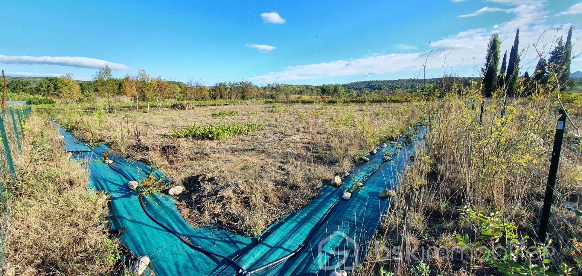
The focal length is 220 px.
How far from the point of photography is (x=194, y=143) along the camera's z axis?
21.7 feet

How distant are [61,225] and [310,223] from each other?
2.78 meters

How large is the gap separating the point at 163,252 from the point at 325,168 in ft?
9.88

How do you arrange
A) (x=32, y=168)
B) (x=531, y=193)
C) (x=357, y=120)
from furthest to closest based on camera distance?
(x=357, y=120)
(x=32, y=168)
(x=531, y=193)

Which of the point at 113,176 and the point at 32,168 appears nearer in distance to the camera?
the point at 32,168

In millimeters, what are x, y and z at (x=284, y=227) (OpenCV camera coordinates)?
(-83, 1078, 2664)

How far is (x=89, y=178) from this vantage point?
3723mm

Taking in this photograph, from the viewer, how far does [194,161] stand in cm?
490

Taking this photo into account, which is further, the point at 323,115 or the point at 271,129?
the point at 323,115

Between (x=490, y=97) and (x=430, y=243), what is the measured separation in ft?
13.6

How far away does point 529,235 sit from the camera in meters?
2.20

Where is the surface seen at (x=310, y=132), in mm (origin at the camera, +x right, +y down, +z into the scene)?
(697, -193, 8008)

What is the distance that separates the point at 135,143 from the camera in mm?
5867

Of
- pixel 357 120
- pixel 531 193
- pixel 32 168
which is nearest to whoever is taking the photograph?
pixel 531 193

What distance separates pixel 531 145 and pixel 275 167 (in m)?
3.85

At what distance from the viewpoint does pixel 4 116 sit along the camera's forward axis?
180 inches

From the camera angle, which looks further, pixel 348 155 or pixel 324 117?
pixel 324 117

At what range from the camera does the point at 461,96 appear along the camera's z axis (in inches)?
158

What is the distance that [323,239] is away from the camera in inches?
95.0

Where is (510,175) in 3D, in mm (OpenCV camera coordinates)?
(2763, 466, 2791)

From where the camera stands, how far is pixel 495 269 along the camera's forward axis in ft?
5.98

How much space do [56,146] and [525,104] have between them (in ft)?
26.7

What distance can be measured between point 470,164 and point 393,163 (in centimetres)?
158
